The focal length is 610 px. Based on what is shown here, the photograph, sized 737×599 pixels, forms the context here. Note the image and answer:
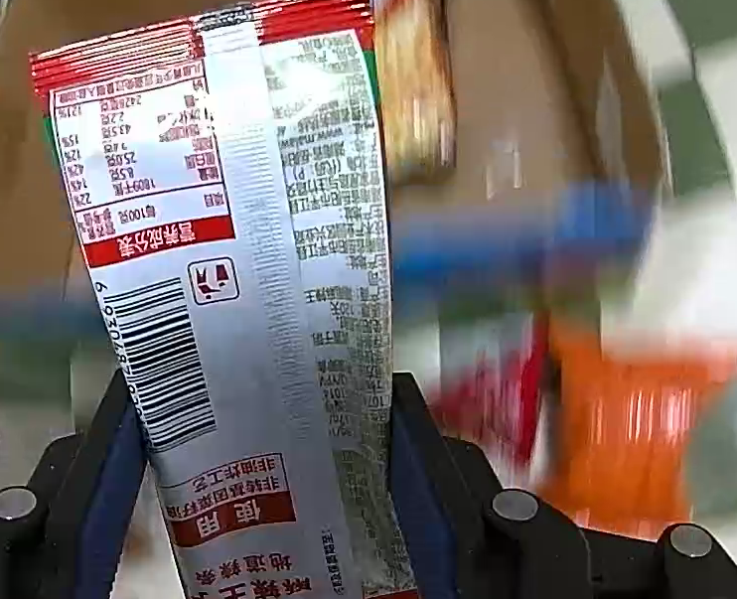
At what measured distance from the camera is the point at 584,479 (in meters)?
0.262

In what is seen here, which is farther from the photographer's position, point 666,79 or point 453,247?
point 666,79

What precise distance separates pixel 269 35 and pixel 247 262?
0.037 metres

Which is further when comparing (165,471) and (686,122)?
(686,122)

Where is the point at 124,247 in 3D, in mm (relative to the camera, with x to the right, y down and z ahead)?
(-39, -8, 92)

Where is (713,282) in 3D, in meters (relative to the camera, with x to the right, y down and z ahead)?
(0.173, -0.003, 0.271)

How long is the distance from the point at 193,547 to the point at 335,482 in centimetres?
3.2

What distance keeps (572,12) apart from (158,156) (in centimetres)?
26.4

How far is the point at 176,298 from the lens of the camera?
3.80 inches

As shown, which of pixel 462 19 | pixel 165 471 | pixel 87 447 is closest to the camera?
pixel 87 447

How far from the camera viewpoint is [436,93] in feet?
1.080

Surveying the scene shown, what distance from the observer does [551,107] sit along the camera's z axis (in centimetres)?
32.7

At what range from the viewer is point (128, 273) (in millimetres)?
93

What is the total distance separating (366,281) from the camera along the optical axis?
4.03 inches

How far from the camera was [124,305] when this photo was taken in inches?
3.73

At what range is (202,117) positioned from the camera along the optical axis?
0.089 m

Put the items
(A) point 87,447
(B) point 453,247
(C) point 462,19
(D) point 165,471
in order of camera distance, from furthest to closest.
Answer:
(C) point 462,19
(B) point 453,247
(D) point 165,471
(A) point 87,447

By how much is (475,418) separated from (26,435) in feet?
1.002

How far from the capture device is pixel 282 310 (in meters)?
0.101

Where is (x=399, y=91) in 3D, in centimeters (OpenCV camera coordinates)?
(2.0, -11.5, 33.1)

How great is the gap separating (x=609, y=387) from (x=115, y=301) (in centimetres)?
22.7

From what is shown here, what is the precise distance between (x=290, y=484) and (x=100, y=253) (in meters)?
0.055

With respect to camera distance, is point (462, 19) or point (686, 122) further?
point (462, 19)
